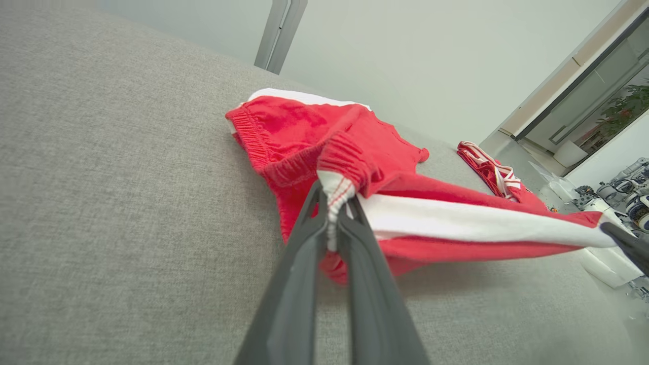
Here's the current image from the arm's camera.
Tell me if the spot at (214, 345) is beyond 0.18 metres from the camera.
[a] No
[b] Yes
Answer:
[a]
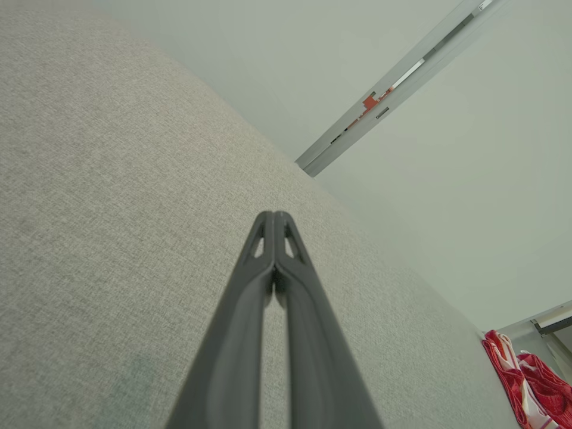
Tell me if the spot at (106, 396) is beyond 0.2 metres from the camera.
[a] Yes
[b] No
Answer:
[b]
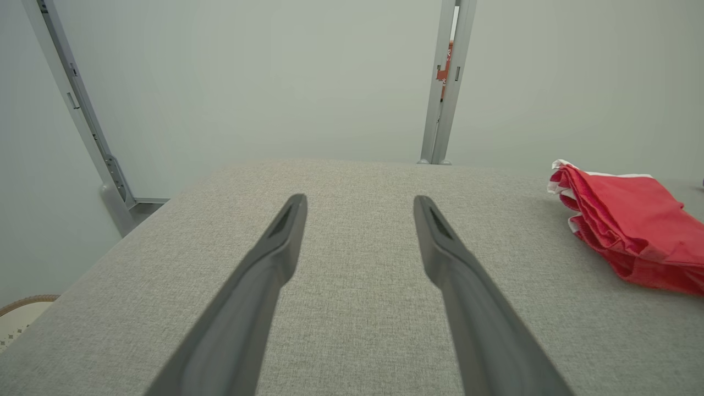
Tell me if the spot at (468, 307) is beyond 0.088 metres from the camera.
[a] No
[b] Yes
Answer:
[a]
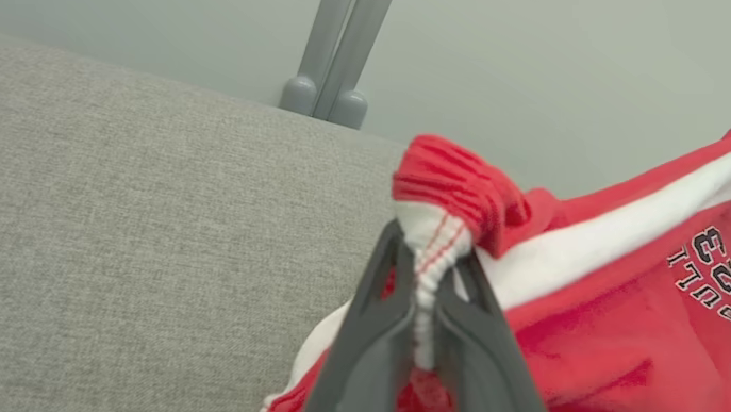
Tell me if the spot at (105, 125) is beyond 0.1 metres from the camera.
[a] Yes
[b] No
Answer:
[a]
